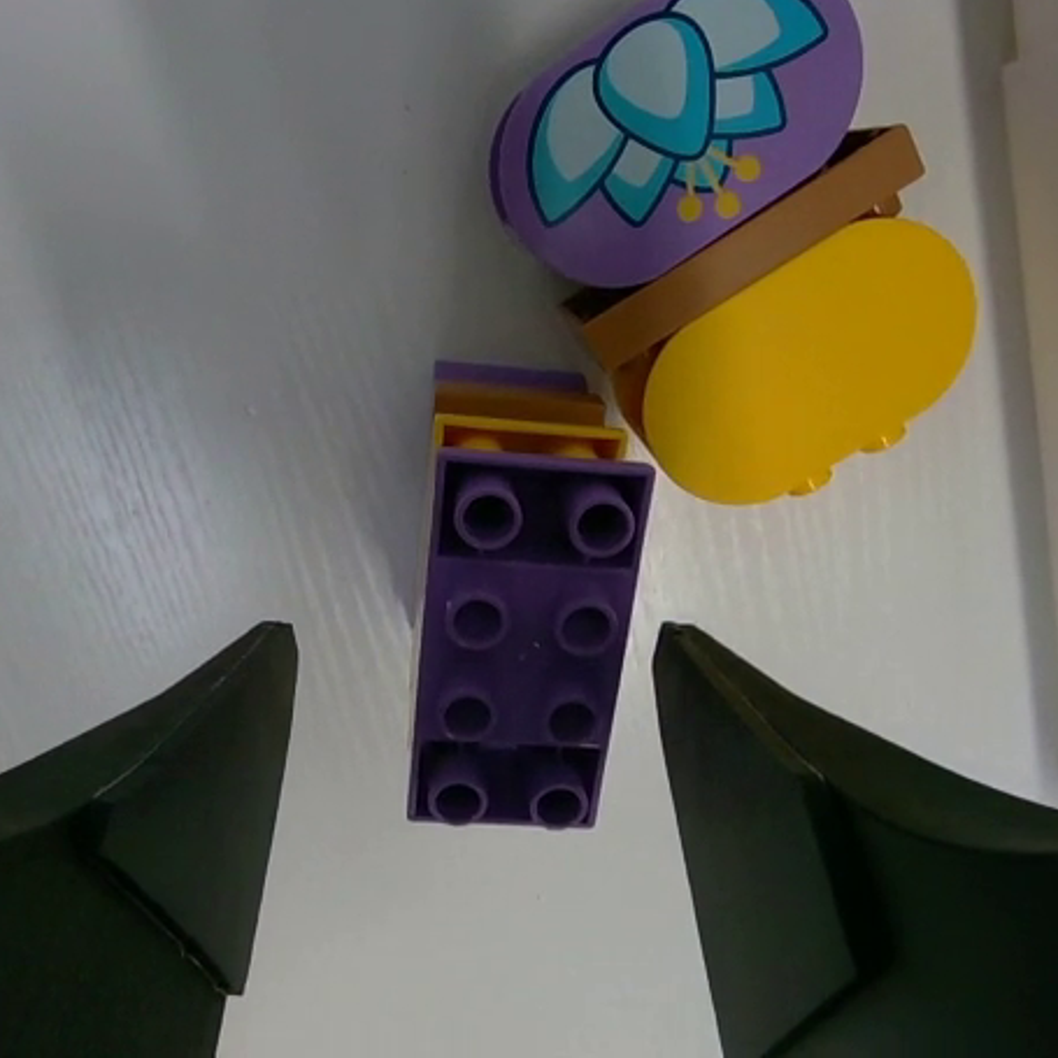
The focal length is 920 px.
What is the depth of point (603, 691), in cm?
13.9
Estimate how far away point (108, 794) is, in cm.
8.0
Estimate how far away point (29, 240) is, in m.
0.17
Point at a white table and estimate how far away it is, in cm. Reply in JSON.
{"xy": [33, 291], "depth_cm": 17.8}
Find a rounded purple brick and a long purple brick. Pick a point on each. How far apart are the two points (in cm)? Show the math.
Rounded purple brick: pixel (680, 87), depth ≈ 14.5 cm
Long purple brick: pixel (531, 573), depth ≈ 13.2 cm
Offset in the image plane ≈ 8.0 cm
Depth offset = 14.5 − 13.2 = 1.3 cm
Total distance = √(offset in the image plane² + depth offset²) = √(8.0² + 1.3²) = 8.1 cm
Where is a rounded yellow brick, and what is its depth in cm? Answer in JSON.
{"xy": [810, 366], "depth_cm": 16.2}
